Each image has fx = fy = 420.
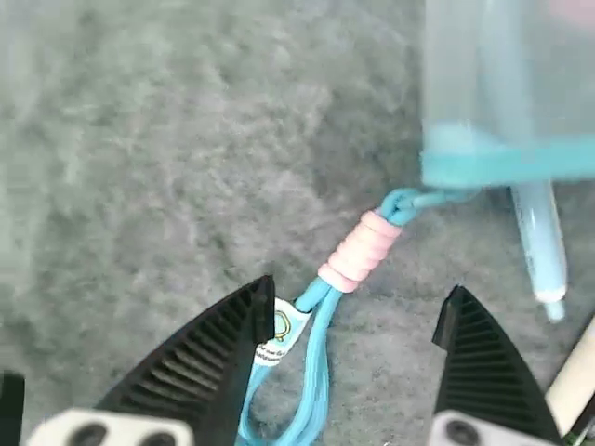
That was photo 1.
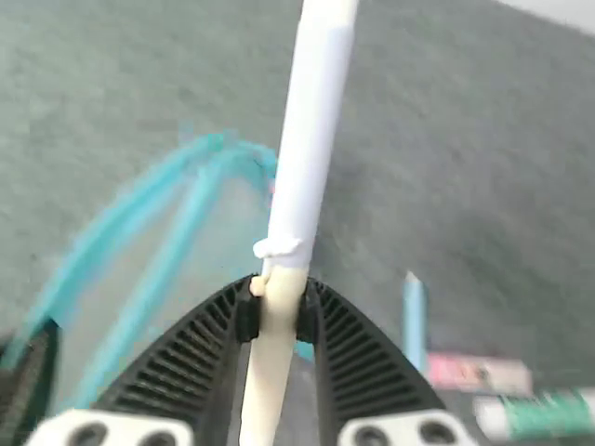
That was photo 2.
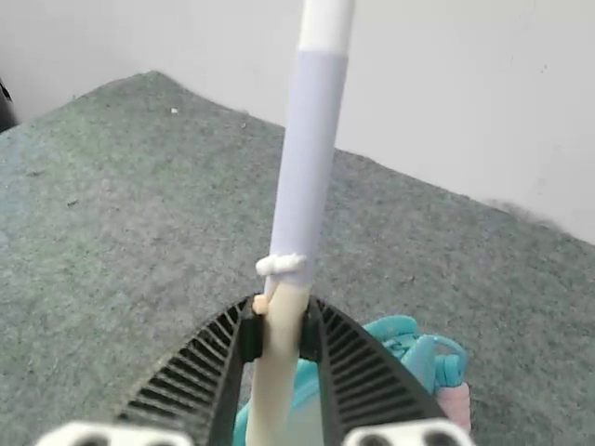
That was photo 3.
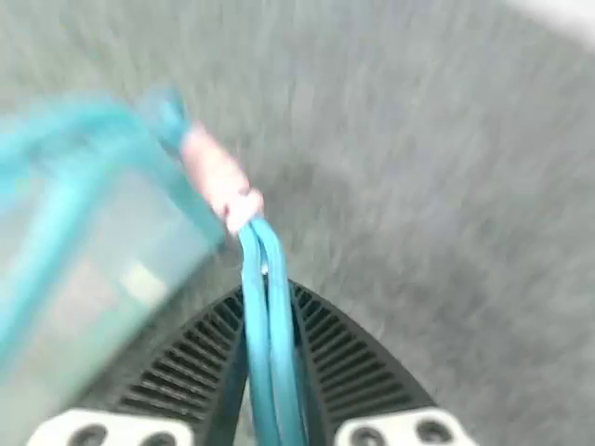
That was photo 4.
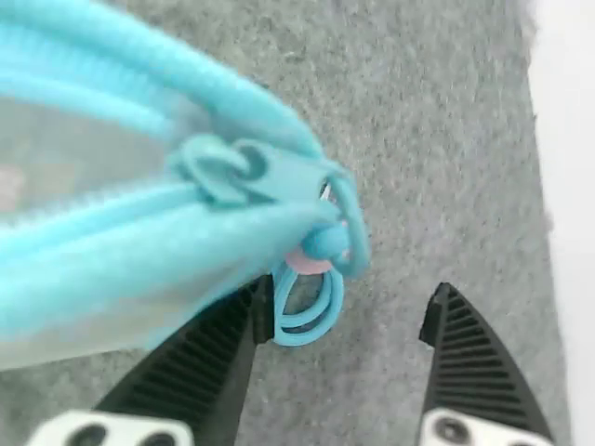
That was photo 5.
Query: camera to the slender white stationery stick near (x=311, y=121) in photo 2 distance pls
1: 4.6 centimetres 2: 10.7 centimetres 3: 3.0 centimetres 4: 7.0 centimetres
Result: 2
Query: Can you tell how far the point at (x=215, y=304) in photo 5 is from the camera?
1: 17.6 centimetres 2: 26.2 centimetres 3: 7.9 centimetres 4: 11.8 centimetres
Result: 4
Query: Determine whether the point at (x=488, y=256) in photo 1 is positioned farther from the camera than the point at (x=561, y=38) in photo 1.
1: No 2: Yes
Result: 2
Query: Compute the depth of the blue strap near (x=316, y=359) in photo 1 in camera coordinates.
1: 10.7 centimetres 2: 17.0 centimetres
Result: 2
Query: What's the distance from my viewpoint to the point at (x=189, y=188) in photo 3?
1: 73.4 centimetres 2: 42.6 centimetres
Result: 2
